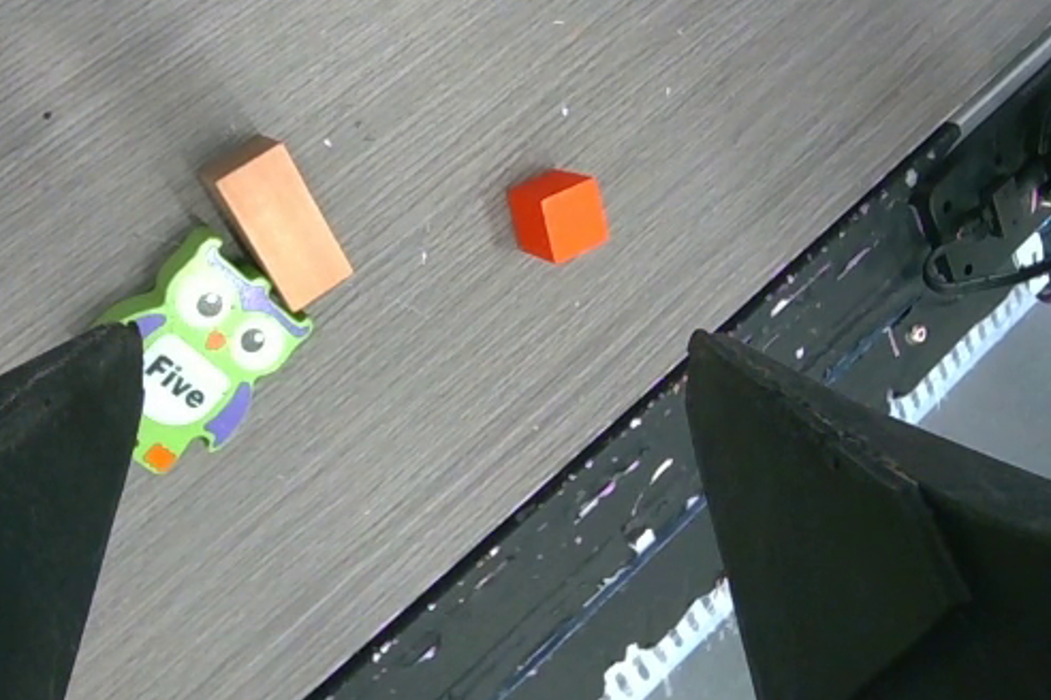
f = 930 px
Prompt: To drag the green owl at 201,348 toward the middle of the image, which side of it do you hold, right or left?
Options: left | right
Response: right

Prompt: A point further along the ray from the red cube at 556,216 past the green owl at 201,348 lies on which side of the green owl at 201,348, right or left?
Options: left | right
Response: left

Prompt: If you tore the picture into two strips with a vertical tear separating the orange brick at 276,220 from the red cube at 556,216, which strip would the red cube at 556,216 be on, the right or left strip?
Options: left | right
Response: right

Prompt: Tearing strips off a print of this image starting at its bottom, which of the orange brick at 276,220 or the green owl at 201,348 is torn away first?
Options: the green owl | the orange brick
Response: the green owl

